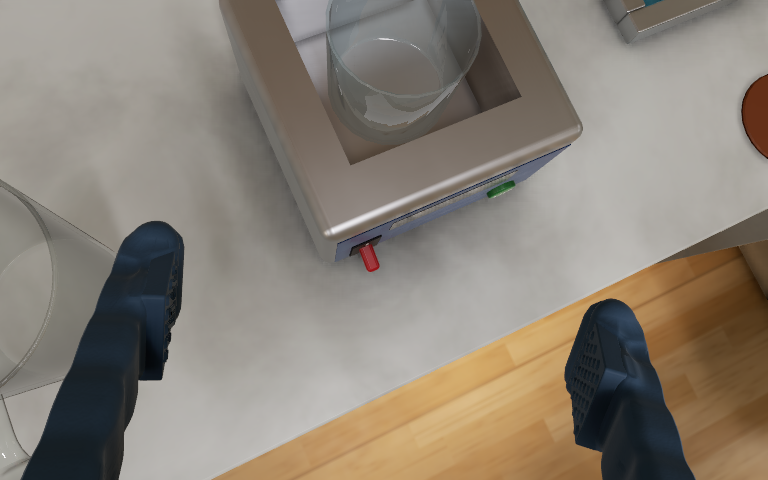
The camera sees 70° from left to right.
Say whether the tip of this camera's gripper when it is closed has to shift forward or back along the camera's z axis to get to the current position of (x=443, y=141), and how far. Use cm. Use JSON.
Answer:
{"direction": "forward", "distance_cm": 15.1}

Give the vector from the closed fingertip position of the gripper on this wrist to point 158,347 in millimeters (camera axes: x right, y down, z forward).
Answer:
(-56, 6, -39)

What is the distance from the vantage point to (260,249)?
0.413 metres

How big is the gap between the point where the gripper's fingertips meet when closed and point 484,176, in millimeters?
177

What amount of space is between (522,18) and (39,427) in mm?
424

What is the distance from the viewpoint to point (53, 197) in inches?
15.84

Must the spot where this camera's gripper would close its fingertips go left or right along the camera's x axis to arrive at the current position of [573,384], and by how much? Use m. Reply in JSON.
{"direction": "right", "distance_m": 0.058}

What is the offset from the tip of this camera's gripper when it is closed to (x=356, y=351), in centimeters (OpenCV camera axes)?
(-2.0, 6.3, 23.2)

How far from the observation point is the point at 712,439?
1.308 meters

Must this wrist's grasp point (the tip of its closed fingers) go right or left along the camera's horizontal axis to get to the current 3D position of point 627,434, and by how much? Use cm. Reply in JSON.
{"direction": "right", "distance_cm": 5.5}

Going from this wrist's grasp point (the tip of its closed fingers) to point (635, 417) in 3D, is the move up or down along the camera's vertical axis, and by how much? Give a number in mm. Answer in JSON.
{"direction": "down", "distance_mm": 20}

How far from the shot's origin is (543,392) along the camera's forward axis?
1282 mm

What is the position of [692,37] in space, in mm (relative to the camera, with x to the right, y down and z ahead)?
(277, -182, 488)

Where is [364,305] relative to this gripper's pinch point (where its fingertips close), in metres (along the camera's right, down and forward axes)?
(-0.014, 0.029, 0.238)

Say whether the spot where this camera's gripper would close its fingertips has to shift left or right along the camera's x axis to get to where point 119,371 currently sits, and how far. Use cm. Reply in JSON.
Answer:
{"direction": "left", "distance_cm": 5.2}

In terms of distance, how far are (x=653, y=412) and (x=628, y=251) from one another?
349 mm

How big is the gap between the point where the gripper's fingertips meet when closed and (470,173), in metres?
0.170

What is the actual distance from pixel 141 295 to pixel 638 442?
118 mm

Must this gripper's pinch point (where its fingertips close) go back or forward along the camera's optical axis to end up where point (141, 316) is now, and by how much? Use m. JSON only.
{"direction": "back", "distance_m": 0.045}

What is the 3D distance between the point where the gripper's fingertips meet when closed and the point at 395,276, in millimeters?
245
